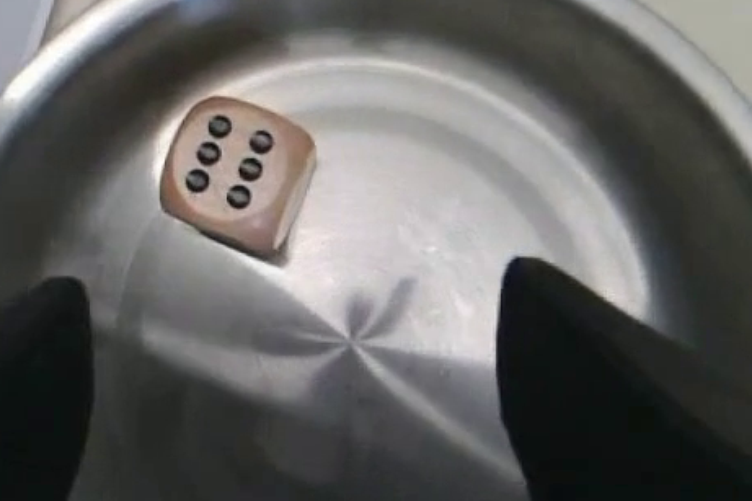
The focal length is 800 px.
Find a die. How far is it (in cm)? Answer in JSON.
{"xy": [238, 164], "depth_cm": 17.7}
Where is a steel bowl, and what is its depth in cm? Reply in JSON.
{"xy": [297, 408], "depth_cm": 19.2}
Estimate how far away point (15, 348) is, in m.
0.09
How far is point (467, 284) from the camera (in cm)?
19.5
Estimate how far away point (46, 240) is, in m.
0.19
